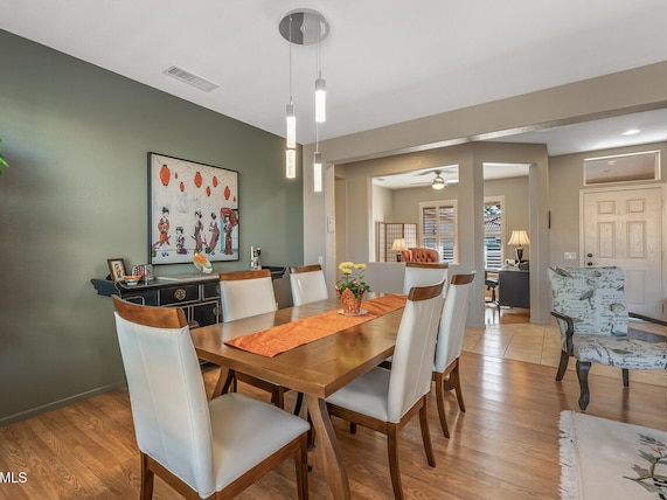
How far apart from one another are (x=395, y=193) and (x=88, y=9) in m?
7.68

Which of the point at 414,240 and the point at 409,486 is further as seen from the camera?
the point at 414,240

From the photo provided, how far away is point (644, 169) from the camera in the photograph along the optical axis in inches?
218

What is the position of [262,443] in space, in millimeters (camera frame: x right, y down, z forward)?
(-280, 754, 1298)

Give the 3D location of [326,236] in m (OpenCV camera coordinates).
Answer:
(-0.11, -0.19, 4.77)

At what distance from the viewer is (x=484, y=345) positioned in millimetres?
4187

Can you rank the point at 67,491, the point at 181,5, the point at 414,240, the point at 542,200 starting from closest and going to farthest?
the point at 67,491
the point at 181,5
the point at 542,200
the point at 414,240

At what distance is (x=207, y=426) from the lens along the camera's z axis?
1.08m

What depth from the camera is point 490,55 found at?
2619mm

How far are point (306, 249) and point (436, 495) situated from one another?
141 inches

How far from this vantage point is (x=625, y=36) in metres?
2.43

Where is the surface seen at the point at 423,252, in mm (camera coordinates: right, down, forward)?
(1824, 60, 6960)

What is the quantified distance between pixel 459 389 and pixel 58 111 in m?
3.64

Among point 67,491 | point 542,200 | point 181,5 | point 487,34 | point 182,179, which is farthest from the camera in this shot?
point 542,200

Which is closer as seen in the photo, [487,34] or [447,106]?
[487,34]

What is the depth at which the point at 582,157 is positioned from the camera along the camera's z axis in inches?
227

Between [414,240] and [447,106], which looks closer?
[447,106]

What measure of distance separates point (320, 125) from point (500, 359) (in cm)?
331

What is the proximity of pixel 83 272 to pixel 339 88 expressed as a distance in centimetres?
269

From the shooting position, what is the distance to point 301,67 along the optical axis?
107 inches

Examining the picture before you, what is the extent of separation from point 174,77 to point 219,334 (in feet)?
7.64

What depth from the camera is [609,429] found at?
7.57 ft

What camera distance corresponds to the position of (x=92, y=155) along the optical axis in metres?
2.64
